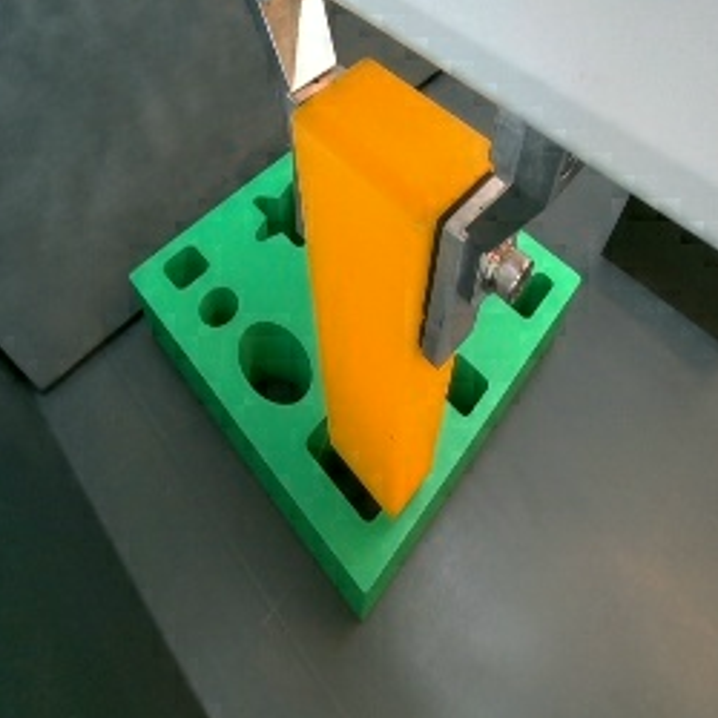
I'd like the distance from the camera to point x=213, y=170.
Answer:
About 390 mm.
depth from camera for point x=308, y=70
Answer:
About 137 mm.
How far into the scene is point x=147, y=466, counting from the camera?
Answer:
About 301 mm.
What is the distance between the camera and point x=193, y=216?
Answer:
About 383 mm.
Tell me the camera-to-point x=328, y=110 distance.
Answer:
About 129 mm.
